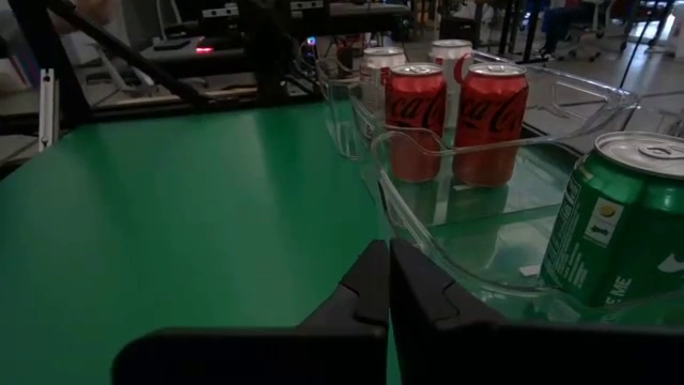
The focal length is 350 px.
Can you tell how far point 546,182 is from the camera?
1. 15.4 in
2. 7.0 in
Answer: 1
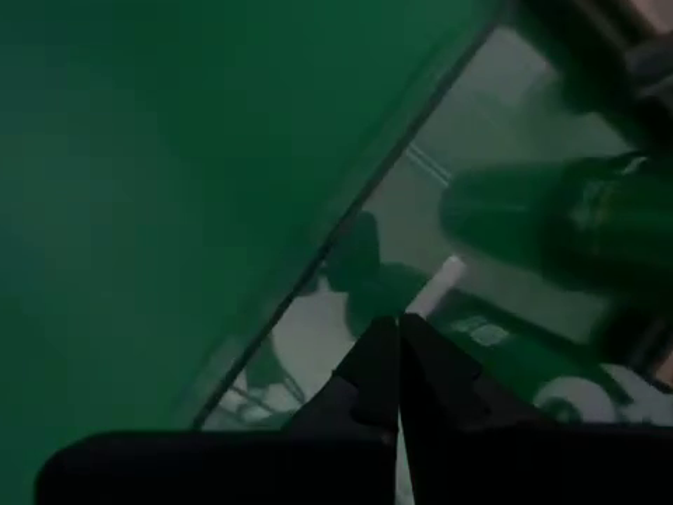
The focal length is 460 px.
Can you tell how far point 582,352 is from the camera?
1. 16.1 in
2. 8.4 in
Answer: 2
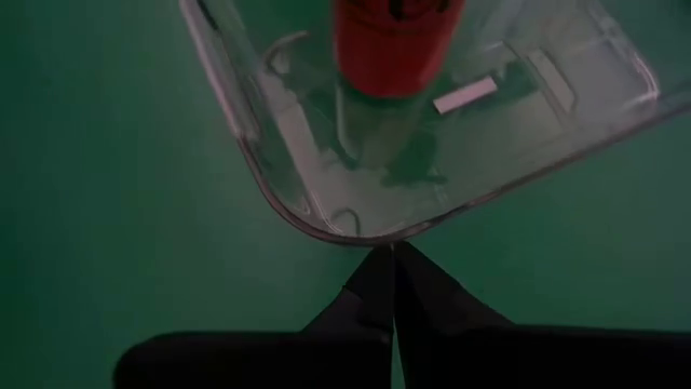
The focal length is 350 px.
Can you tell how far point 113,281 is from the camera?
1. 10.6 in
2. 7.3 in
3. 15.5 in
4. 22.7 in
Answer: 2
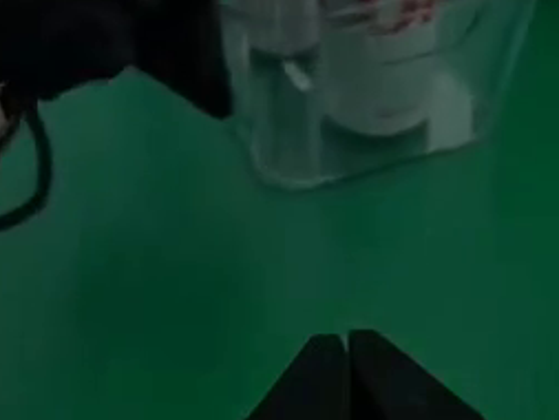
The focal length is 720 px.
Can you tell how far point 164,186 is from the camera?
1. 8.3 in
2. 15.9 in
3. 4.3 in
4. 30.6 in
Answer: 2
